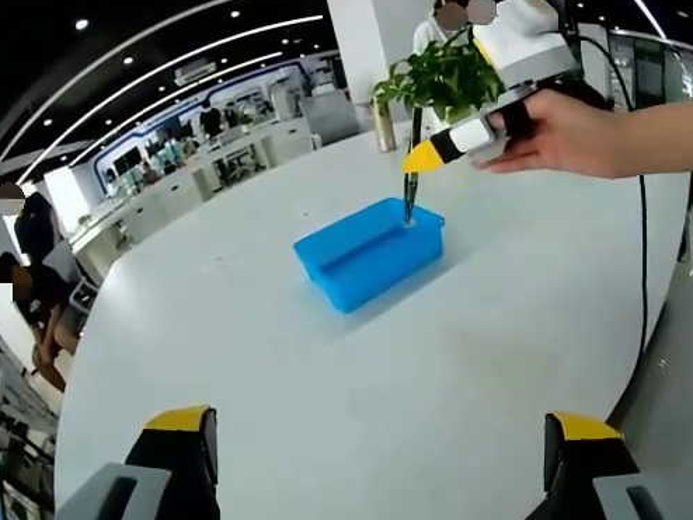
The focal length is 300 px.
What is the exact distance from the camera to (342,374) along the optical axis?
271 mm

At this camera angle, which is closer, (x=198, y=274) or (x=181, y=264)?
(x=198, y=274)

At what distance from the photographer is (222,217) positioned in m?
0.773

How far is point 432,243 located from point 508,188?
252 mm

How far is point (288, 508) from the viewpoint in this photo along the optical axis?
0.568ft

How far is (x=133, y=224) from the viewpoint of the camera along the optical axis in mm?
2105

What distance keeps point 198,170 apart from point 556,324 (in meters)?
2.957

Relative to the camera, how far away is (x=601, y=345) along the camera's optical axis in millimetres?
194

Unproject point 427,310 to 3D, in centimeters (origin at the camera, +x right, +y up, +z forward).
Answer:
(8.7, -5.5, 30.7)

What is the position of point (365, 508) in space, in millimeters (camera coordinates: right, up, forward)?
(7, -183, 162)

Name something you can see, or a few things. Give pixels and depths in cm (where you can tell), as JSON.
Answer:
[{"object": "plant", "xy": [446, 74], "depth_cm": 54.3}, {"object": "container", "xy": [369, 250]}, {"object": "tweezers", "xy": [411, 195]}]

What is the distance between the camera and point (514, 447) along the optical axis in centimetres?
16.3

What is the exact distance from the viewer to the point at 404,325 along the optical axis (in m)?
0.299

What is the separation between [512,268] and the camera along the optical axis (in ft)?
1.038

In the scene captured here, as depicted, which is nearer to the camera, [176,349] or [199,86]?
[176,349]

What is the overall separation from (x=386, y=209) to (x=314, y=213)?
202 mm

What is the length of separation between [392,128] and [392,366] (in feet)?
2.495

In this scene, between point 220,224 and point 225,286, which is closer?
point 225,286
